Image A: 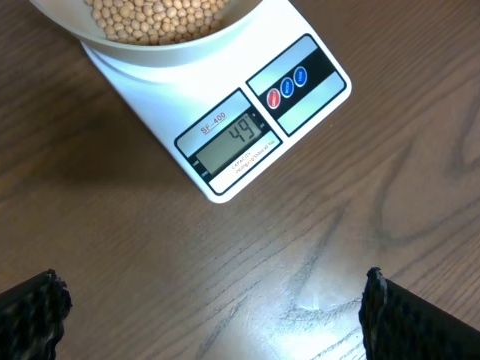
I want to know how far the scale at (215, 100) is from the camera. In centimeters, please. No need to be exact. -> 25 cm
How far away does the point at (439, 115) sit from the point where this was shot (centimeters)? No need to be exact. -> 30 cm
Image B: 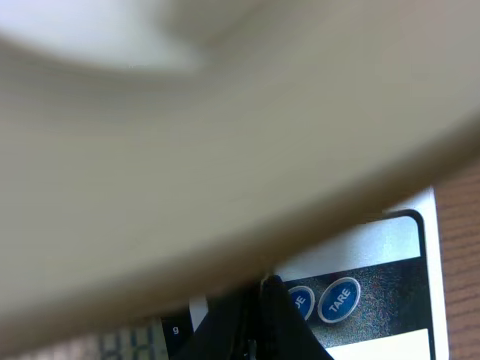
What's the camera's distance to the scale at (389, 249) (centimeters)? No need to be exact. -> 10 cm
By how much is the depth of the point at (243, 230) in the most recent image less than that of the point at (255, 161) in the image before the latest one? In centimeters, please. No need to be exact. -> 16 cm
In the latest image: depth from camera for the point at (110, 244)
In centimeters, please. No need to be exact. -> 9 cm
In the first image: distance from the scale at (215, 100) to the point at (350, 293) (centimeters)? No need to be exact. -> 19 cm
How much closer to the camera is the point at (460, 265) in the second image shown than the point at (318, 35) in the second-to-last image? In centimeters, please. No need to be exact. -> 17 cm
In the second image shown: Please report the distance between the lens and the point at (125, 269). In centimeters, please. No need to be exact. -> 10 cm
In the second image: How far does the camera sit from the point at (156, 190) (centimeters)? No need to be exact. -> 9 cm
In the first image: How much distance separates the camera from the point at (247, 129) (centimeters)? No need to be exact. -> 25 cm
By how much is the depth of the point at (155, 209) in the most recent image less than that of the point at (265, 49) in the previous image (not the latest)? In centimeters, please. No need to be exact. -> 16 cm
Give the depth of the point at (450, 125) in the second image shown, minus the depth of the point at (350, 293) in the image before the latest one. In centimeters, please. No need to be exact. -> -15 cm
